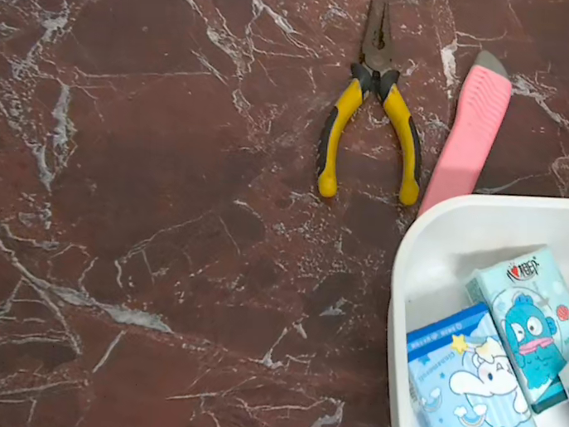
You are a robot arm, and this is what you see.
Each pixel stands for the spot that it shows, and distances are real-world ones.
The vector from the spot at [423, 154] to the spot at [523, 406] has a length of 15.9cm.
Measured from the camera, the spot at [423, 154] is 36.6cm away.
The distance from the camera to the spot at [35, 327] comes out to 31.3cm.
